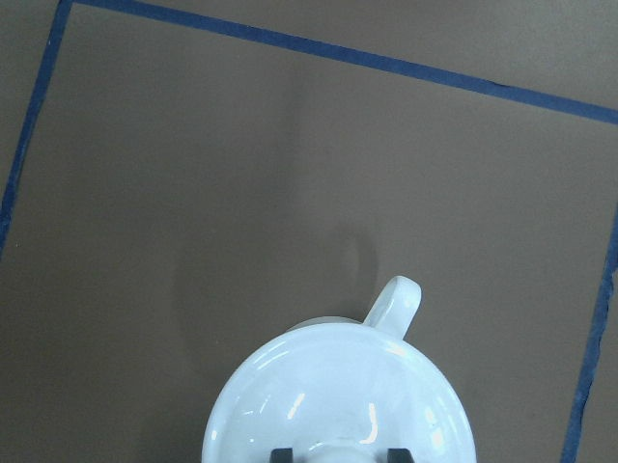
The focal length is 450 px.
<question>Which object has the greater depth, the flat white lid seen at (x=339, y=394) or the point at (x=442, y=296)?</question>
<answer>The point at (x=442, y=296)</answer>
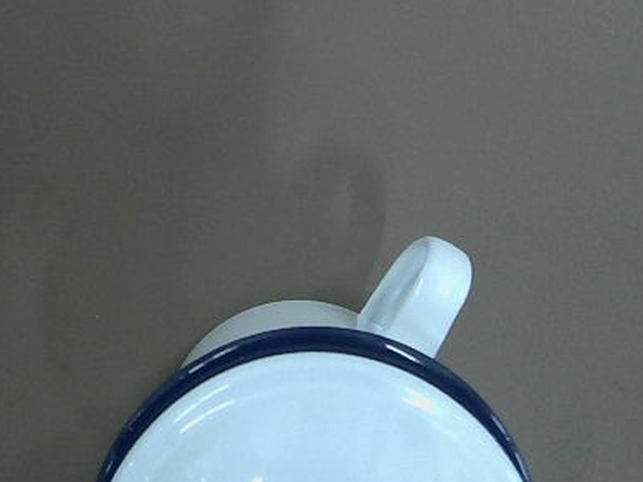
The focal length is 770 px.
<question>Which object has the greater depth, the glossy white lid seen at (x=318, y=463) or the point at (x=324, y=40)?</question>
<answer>The point at (x=324, y=40)</answer>
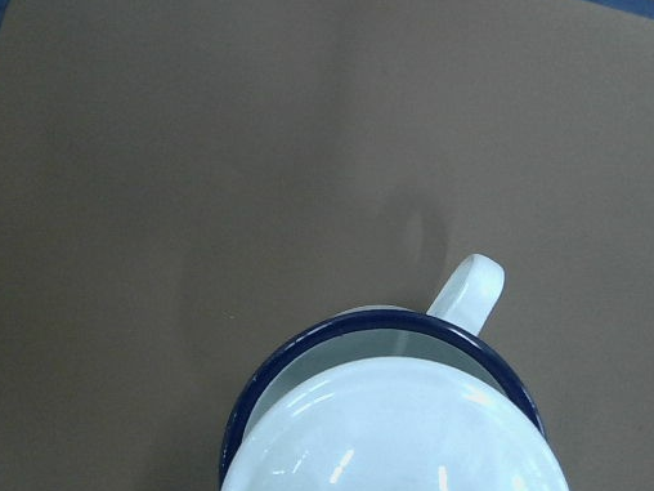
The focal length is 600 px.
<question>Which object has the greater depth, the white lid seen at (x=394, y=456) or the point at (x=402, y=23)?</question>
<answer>The point at (x=402, y=23)</answer>
